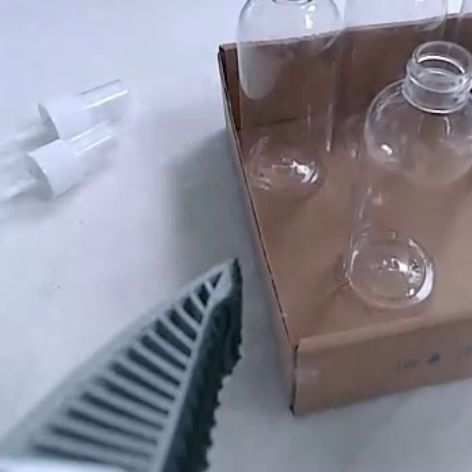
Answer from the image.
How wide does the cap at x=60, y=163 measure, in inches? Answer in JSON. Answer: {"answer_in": 0.9}
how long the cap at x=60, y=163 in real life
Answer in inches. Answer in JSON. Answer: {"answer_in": 1.9}
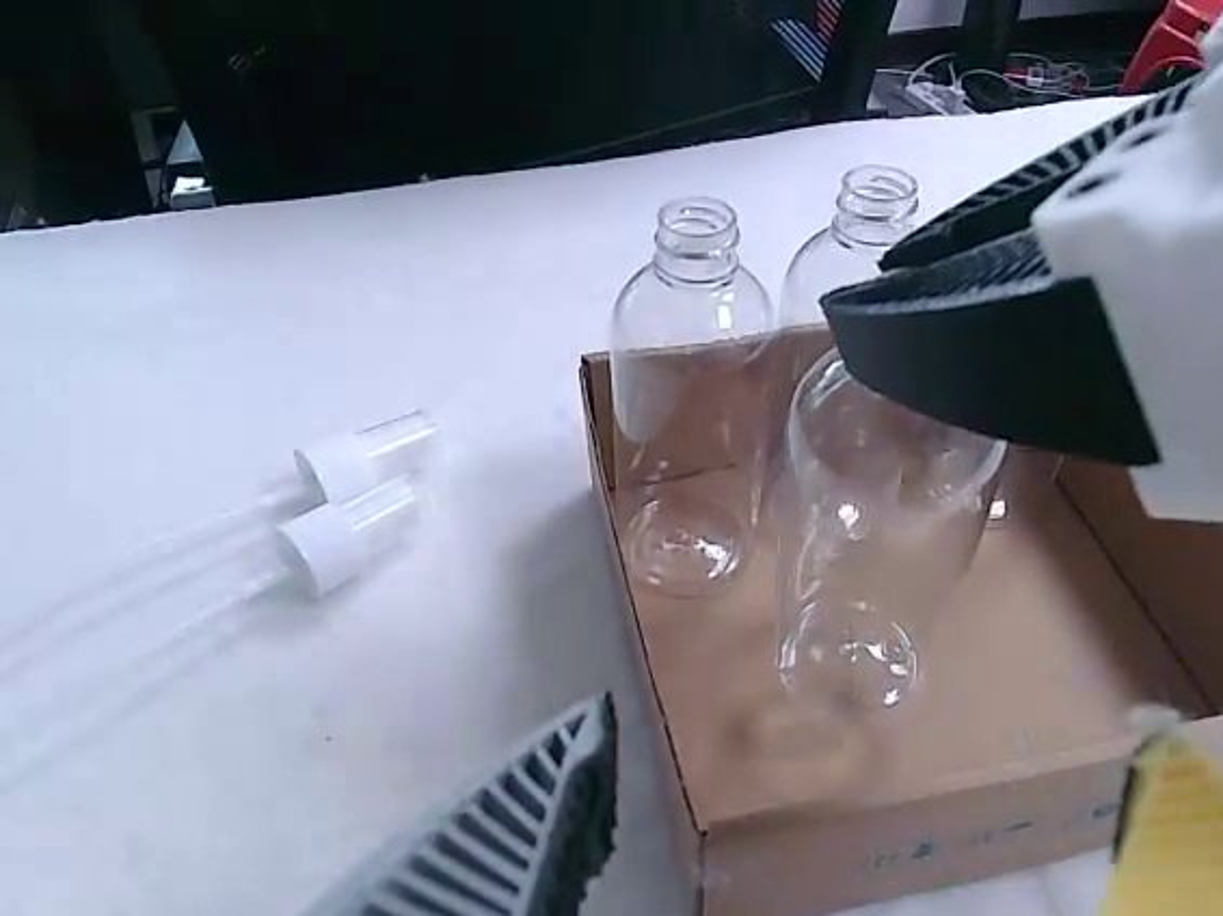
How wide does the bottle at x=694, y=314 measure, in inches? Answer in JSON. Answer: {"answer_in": 1.8}
